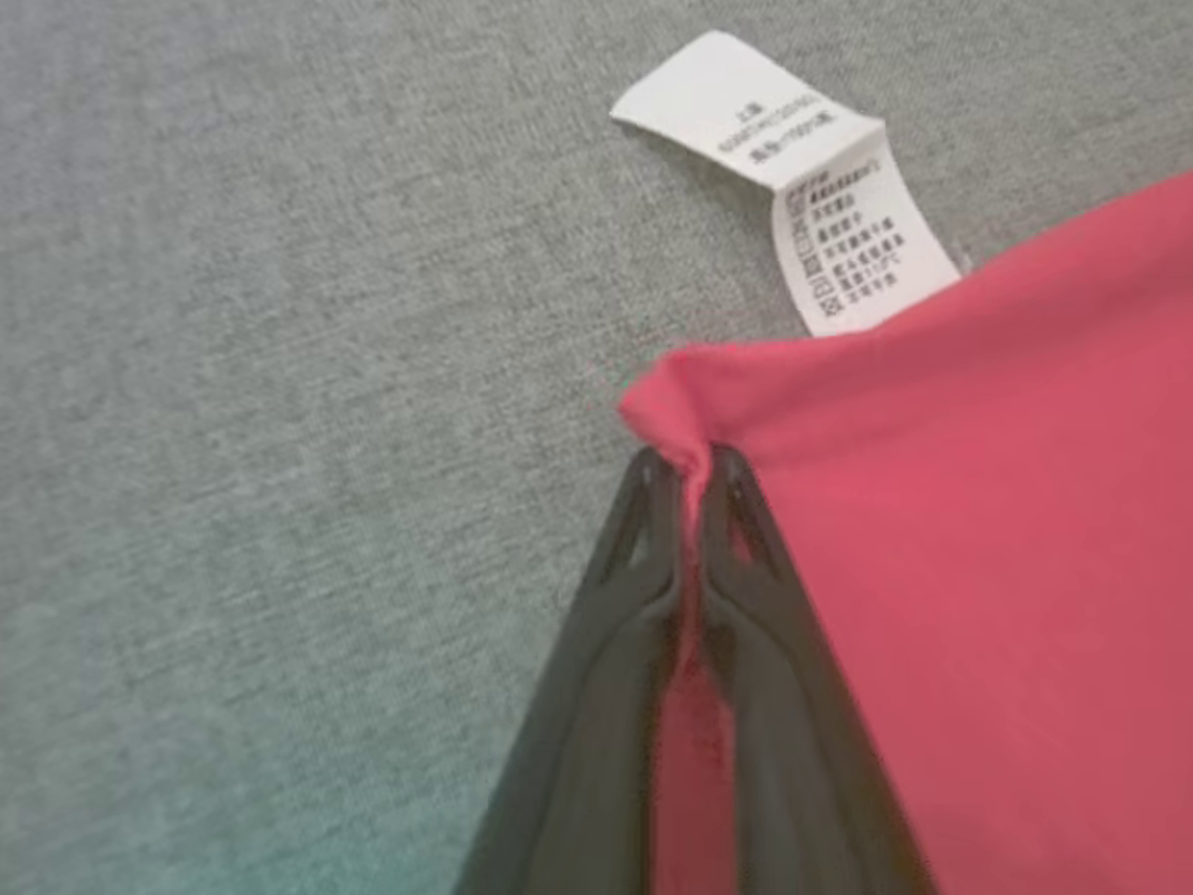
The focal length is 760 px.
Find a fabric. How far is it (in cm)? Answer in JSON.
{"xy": [207, 266], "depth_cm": 10.1}
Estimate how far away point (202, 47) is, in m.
0.112
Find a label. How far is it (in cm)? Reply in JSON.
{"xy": [724, 103], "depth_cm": 11.5}
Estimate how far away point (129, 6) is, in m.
0.113
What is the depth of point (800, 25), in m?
0.125
